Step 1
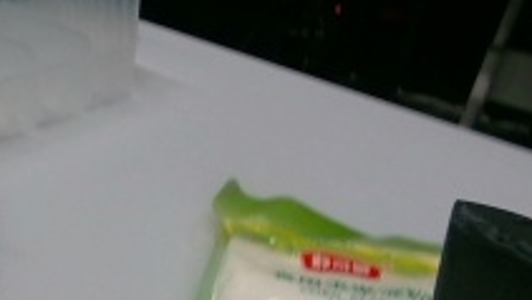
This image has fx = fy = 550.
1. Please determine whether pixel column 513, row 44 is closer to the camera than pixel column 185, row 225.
No.
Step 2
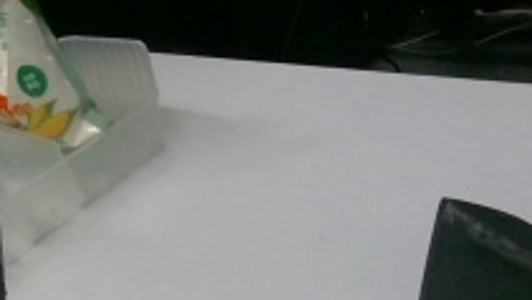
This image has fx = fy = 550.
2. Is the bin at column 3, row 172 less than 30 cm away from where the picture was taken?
No.
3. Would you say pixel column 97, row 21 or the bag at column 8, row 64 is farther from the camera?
pixel column 97, row 21
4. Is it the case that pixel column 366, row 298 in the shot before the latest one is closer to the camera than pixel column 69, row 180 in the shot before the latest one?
Yes.
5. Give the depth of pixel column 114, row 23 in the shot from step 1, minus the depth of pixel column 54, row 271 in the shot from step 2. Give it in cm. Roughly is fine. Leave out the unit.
12
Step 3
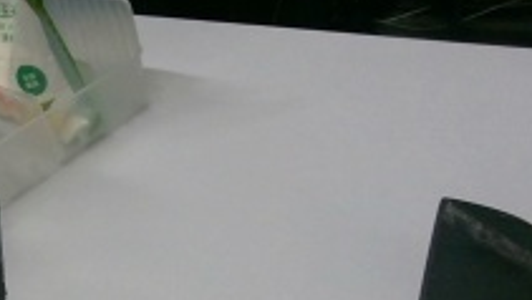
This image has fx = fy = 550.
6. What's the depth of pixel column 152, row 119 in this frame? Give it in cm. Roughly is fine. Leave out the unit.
47
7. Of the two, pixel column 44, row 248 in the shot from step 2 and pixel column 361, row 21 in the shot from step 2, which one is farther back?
pixel column 361, row 21 in the shot from step 2
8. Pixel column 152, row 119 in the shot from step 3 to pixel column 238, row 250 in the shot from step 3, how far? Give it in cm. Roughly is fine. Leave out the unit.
19
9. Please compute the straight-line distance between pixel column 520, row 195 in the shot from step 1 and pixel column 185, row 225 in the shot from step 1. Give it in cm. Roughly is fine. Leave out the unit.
25
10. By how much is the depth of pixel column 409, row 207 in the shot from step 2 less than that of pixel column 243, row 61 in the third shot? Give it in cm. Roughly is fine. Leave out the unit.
16
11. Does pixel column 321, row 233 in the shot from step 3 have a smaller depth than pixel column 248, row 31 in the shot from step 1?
Yes.
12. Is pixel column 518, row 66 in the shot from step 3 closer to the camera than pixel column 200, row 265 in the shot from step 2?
No.
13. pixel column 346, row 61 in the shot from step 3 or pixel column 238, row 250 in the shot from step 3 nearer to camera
pixel column 238, row 250 in the shot from step 3
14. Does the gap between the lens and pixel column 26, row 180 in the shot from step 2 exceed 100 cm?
No.
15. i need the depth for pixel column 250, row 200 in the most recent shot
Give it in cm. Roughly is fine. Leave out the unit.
36
